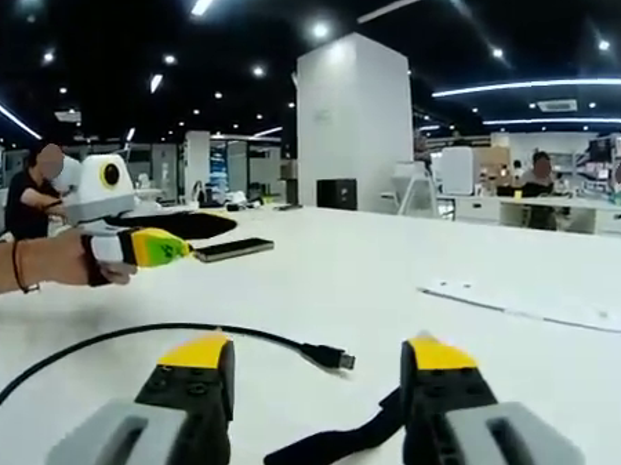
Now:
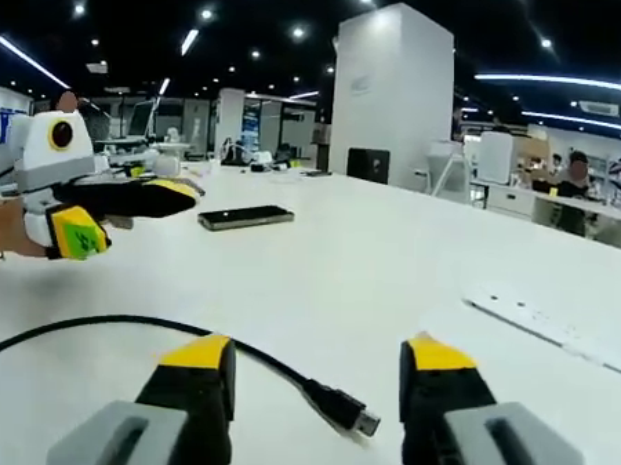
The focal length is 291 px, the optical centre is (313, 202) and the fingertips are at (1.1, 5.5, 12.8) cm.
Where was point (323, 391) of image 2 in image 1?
[313, 348]
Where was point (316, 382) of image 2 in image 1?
[308, 345]
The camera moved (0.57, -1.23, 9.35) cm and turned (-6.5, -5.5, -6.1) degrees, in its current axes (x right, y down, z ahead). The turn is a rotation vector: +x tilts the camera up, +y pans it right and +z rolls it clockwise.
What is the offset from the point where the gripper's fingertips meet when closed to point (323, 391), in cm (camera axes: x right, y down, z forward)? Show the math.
In image 1: (313, 348)
Lens distortion: too large to triangulate
Depth ≈ 14.4 cm
Right of the camera ≈ 0.6 cm
Down from the camera ≈ 11.1 cm
Offset = (right, down, depth) − fingertips = (0.6, 11.1, 14.4) − (1.1, 5.5, 12.8) = (-0.5, 5.6, 1.6) cm
Is that point where the fingertips would close? no
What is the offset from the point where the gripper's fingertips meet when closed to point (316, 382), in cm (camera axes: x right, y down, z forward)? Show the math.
In image 1: (308, 345)
Lens distortion: too large to triangulate
Depth ≈ 15.2 cm
Right of the camera ≈ 0.2 cm
Down from the camera ≈ 11.0 cm
Offset = (right, down, depth) − fingertips = (0.2, 11.0, 15.2) − (1.1, 5.5, 12.8) = (-0.9, 5.5, 2.4) cm
Is that point where the fingertips would close? no
